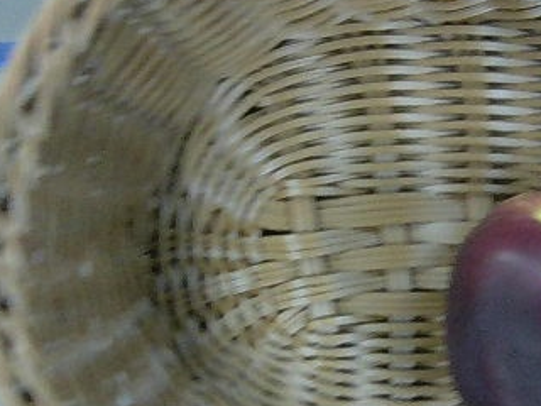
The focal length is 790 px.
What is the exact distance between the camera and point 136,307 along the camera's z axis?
0.273 metres

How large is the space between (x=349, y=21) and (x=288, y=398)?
136 millimetres

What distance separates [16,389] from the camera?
0.224 metres

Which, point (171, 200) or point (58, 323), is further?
point (171, 200)

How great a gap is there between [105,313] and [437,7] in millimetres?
151

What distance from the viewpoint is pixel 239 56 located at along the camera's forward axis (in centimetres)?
27.1

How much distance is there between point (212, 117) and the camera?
0.279 metres

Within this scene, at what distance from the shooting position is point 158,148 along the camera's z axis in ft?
0.895

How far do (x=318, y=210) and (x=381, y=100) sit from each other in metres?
0.044

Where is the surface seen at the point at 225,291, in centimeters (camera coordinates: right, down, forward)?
(-1.6, 3.1, 28.1)

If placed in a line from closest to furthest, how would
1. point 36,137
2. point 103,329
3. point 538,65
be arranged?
point 36,137 → point 103,329 → point 538,65

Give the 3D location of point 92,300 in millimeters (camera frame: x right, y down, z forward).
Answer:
(-55, 31, 253)

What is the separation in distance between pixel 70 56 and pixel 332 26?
9.4 centimetres

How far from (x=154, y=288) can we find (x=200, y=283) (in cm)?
1.6

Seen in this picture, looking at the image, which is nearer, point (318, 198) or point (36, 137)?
point (36, 137)

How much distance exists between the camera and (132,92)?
247 mm

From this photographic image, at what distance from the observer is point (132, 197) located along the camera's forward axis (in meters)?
0.271

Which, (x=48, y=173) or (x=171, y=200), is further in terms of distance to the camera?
(x=171, y=200)

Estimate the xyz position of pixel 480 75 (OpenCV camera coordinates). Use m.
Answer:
(0.075, -0.046, 0.276)

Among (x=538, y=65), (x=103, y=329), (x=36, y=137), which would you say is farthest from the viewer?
(x=538, y=65)

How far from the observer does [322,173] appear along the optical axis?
0.279 meters

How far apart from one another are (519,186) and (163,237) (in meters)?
0.128

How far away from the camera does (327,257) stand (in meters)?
0.280
